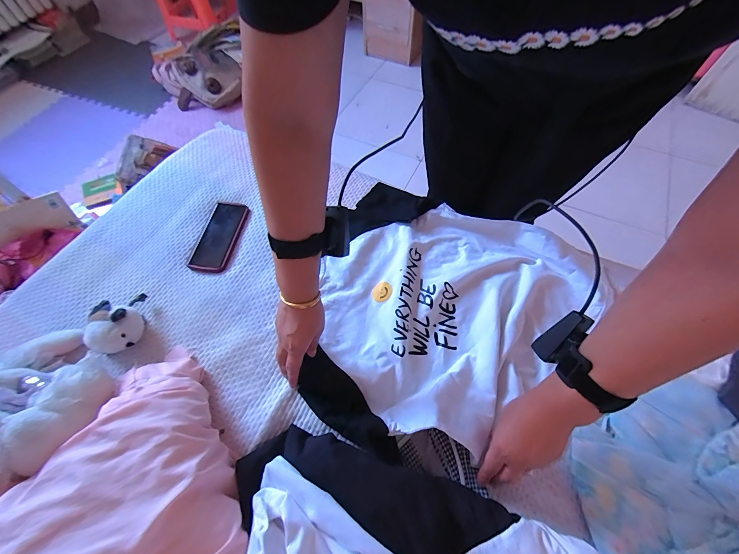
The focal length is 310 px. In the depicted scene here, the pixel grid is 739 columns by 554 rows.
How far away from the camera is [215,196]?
28.70 inches

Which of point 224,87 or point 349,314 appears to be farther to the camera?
point 224,87

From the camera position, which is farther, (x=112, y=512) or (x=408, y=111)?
(x=408, y=111)

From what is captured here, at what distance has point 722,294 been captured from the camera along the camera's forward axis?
0.22m

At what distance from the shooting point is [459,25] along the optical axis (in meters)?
0.27

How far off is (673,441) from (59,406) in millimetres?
878

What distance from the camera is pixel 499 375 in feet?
1.66

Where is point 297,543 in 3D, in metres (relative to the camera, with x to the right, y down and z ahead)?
(-0.080, 0.297, 0.349)

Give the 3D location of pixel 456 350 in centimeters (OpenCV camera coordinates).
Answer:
(15.3, 12.9, 54.8)

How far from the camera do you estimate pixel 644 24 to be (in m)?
0.19

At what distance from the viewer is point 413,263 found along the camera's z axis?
59.4 centimetres

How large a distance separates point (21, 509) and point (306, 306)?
38.6 centimetres

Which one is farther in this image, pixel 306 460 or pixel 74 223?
pixel 74 223

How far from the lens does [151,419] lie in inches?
15.88

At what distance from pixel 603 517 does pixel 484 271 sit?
0.39m

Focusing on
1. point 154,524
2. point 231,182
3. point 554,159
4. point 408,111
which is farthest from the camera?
point 408,111

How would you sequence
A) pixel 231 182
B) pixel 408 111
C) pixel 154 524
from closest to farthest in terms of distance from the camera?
pixel 154 524 < pixel 231 182 < pixel 408 111

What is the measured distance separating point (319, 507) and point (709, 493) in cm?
52.1

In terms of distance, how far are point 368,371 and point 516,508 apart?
27.9 cm

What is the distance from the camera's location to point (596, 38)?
8.08 inches

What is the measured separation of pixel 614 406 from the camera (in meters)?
0.31

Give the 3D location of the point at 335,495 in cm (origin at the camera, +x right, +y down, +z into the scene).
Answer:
(-4.1, 26.5, 38.0)

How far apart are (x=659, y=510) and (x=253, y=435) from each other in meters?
0.58
